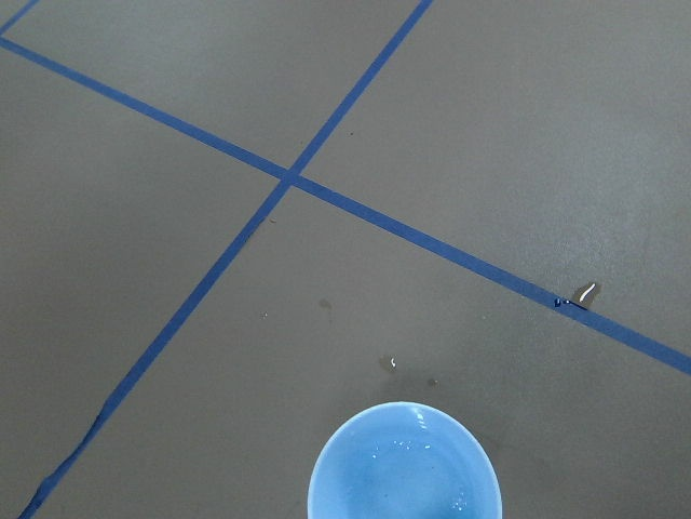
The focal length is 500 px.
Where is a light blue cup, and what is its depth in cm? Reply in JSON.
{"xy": [402, 460], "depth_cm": 26.8}
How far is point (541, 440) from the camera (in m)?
0.273
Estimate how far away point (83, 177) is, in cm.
41.2
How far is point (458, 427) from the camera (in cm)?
23.7
